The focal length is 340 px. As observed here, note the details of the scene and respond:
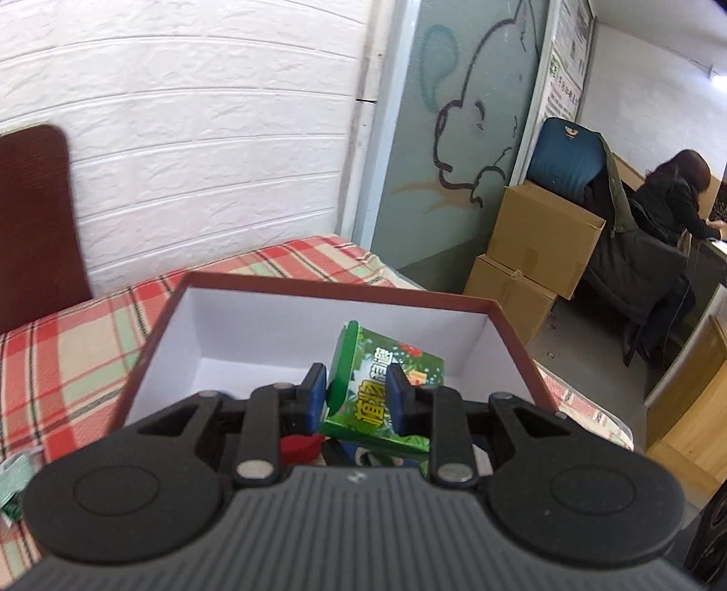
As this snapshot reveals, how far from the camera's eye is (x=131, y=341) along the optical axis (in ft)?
0.98

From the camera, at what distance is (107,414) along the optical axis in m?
0.23

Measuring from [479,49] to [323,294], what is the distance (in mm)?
842

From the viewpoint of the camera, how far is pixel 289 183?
0.55 m

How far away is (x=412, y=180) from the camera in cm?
76.6

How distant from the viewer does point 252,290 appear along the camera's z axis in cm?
27.0

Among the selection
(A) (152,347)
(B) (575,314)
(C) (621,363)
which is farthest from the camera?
(B) (575,314)

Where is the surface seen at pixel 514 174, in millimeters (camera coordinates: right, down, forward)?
(642, -481, 1201)

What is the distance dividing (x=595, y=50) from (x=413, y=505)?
8.438 ft

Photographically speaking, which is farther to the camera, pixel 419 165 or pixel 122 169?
pixel 419 165

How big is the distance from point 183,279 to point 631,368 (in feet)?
5.81

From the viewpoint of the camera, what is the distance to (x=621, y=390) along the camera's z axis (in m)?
1.07

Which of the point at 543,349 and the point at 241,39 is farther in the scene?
the point at 543,349

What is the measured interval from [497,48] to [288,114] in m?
0.73

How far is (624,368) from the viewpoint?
1.18m

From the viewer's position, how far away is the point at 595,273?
3.897 feet

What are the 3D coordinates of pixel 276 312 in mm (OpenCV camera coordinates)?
(-66, 16, 285)

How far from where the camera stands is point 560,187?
1.14m

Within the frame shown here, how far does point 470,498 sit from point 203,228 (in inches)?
19.79

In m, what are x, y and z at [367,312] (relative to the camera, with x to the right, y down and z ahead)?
(0.011, 0.016, 0.293)

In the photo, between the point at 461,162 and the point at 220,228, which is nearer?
the point at 220,228

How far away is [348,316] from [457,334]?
109mm

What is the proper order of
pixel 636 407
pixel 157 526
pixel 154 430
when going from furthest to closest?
pixel 636 407 > pixel 154 430 > pixel 157 526
